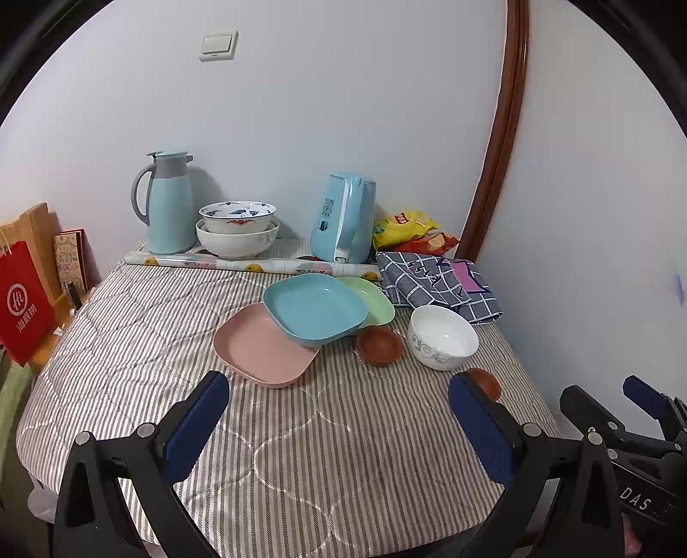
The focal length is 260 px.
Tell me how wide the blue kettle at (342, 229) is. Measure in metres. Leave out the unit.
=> 0.127
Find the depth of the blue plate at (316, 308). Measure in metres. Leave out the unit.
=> 0.418
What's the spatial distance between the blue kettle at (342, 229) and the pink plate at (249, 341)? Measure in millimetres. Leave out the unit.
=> 275
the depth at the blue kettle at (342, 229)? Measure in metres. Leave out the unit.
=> 0.503
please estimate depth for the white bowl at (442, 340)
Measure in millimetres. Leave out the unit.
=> 431
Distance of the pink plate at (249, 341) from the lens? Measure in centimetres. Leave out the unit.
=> 37.6
